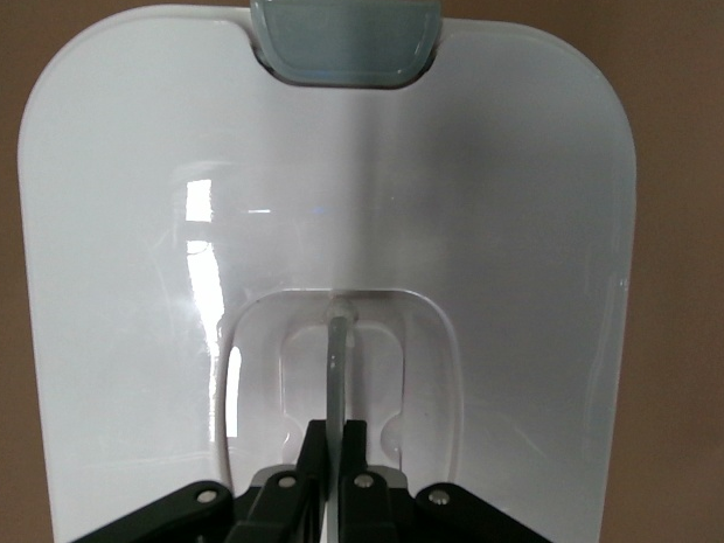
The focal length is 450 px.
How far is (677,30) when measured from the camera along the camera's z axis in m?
0.31

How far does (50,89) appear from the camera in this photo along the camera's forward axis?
157 millimetres

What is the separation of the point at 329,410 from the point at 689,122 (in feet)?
1.09

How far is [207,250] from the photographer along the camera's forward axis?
0.18 metres

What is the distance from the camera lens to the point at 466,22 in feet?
0.55

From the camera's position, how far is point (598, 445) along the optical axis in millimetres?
202

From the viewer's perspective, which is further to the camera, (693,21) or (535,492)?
(693,21)

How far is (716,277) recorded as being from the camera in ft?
1.13

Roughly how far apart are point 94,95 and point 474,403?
7.49 inches

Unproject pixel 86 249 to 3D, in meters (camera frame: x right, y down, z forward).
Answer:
(-0.103, -0.008, 0.170)

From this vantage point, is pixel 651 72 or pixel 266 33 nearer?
pixel 266 33

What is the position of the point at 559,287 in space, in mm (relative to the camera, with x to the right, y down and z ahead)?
(83, 7, 188)

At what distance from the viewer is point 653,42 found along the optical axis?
30.6cm

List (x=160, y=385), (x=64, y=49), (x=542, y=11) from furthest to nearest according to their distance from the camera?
1. (x=542, y=11)
2. (x=160, y=385)
3. (x=64, y=49)

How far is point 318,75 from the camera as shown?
0.531 feet

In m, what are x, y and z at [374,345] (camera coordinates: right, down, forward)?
(0.005, 0.031, 0.189)

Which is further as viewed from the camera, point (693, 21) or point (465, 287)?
point (693, 21)

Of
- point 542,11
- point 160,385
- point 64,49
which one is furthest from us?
point 542,11

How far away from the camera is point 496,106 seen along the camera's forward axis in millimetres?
173

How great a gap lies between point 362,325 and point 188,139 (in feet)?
0.32

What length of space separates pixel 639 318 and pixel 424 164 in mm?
263

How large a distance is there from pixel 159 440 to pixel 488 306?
147mm

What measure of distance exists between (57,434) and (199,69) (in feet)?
0.49
